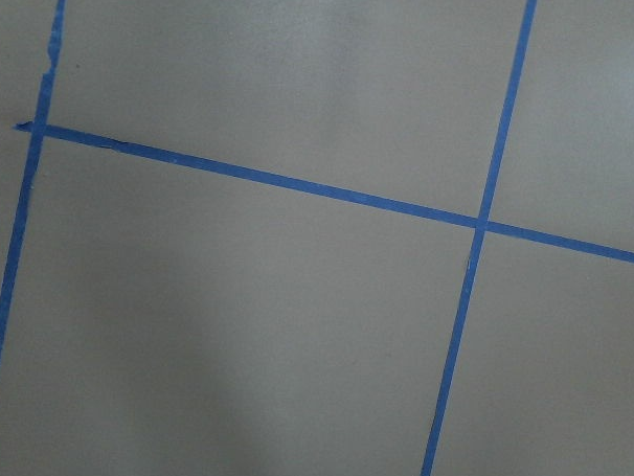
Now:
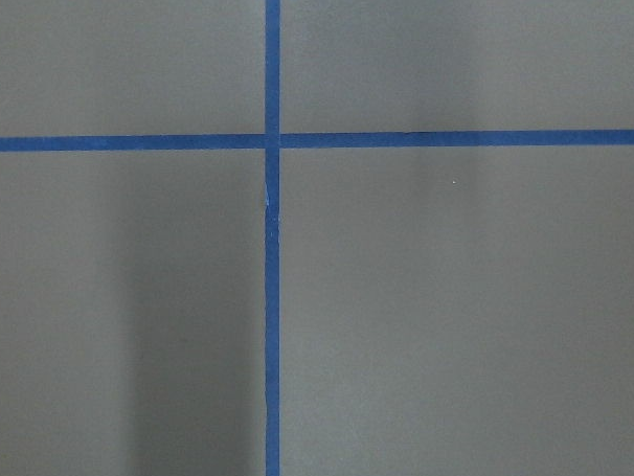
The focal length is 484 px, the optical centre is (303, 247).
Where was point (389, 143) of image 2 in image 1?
[554, 243]
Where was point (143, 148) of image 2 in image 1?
[390, 208]
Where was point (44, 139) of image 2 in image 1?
[317, 185]
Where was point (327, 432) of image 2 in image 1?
[471, 434]
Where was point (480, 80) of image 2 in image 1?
[616, 213]
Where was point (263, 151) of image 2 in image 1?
[472, 229]
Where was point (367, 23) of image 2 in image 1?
[558, 158]
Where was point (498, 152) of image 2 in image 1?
[616, 263]
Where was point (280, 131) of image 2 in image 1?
[488, 219]
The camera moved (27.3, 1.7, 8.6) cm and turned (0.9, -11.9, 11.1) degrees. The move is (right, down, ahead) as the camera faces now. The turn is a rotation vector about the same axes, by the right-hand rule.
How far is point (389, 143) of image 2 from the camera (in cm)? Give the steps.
Match in image 1: (554, 243)
Lens distortion: small
Without the rotation = (554, 243) rotated by (-0.9, 11.9, -11.1) degrees = (692, 185)
Parallax in x = 692 - 389 = 303 px
Pixels from centre = 692 - 303 = 389 px
Depth = (focal length * move right - pixels from centre * move ahead) / parallax = (484 * 27.3 - 389 * 8.6) / 303 = (13213.2 - 3345.4) / 303 = 9867.8 / 303 = 32.6 cm
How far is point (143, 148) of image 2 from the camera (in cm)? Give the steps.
Match in image 1: (390, 208)
Lens distortion: small
Without the rotation = (390, 208) rotated by (-0.9, 11.9, -11.1) degrees = (489, 186)
Parallax in x = 489 - 143 = 346 px
Pixels from centre = 489 - 303 = 186 px
Depth = (focal length * move right - pixels from centre * move ahead) / parallax = (484 * 27.3 - 186 * 8.6) / 346 = (13213.2 - 1599.6) / 346 = 11613.6 / 346 = 33.6 cm
